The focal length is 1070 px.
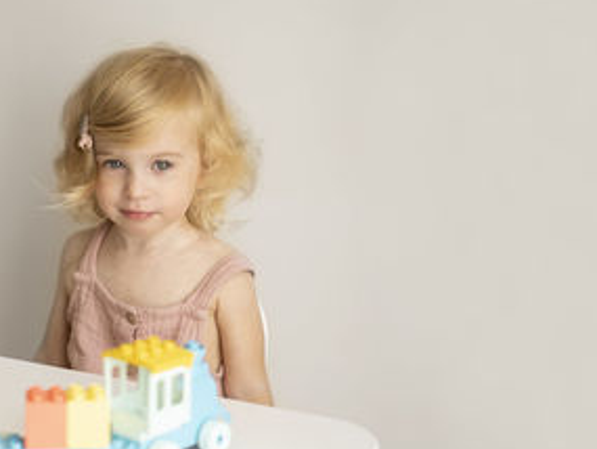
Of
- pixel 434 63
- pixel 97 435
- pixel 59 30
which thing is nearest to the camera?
pixel 97 435

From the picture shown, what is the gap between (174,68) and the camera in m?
1.12

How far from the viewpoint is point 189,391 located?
2.67ft

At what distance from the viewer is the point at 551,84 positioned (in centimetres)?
106

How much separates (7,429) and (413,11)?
586 mm

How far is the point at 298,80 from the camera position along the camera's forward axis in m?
1.20

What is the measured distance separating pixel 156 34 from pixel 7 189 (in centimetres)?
32

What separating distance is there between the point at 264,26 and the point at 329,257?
0.89ft

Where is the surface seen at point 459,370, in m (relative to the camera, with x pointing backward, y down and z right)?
(-1.18, 0.16, 0.18)

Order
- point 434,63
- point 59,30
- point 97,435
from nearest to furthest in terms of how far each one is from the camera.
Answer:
point 97,435 < point 434,63 < point 59,30

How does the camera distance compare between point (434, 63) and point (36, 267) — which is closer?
point (434, 63)

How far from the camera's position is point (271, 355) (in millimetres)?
1282

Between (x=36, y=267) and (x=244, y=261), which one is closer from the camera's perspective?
(x=244, y=261)

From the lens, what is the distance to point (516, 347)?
3.72 ft

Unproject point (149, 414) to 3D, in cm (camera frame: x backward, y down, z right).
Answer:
(-78, 14, -11)

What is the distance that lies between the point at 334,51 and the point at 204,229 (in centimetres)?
24

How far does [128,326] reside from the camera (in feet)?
3.82

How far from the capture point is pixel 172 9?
49.4 inches

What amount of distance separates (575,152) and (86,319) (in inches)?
22.0

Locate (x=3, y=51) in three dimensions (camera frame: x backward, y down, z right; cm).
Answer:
(-139, -22, -38)

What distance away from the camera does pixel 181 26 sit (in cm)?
125

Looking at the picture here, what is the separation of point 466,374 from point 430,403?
2.4 inches

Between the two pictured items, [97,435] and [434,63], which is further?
[434,63]
